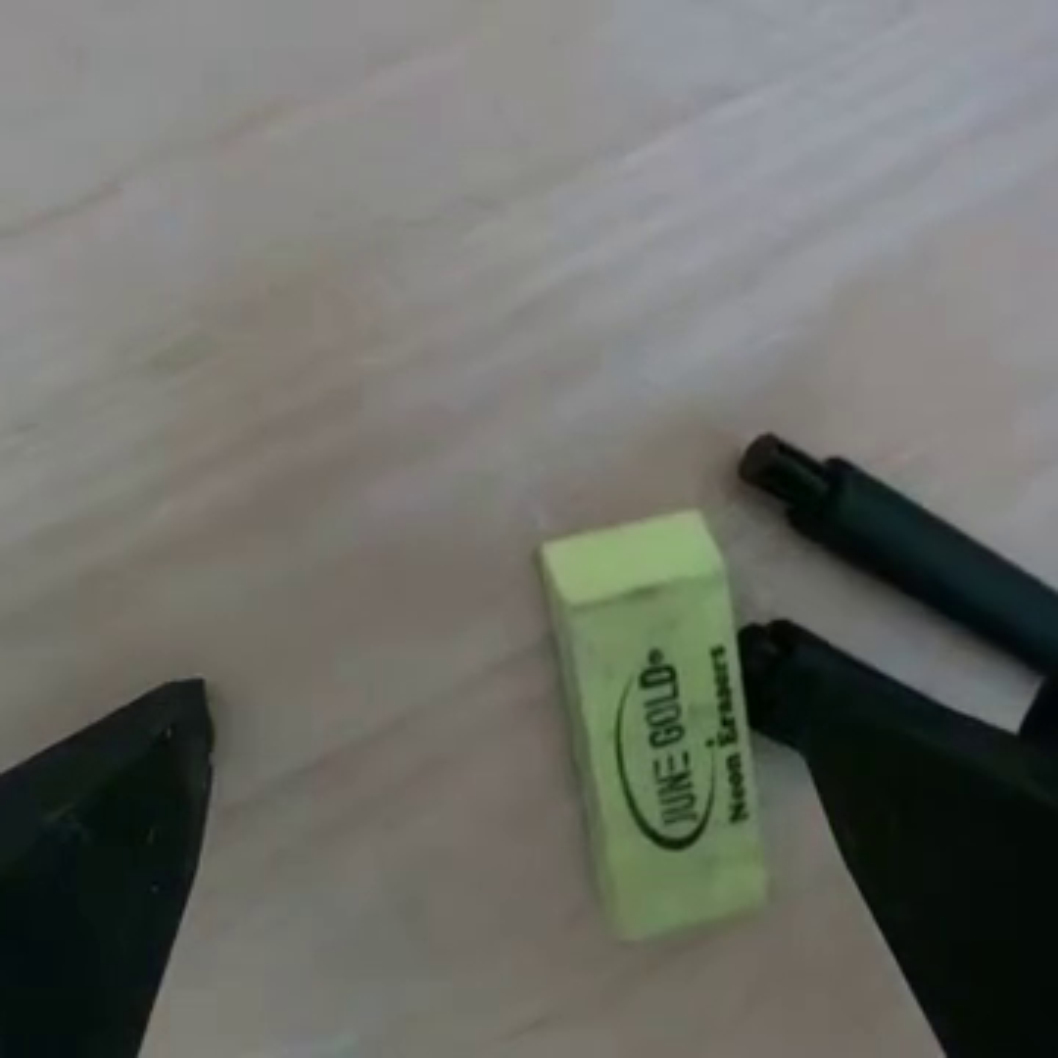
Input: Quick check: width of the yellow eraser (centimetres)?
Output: 2.0 cm
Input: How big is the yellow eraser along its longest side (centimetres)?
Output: 5.0 cm
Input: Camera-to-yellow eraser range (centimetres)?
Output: 10.8 cm
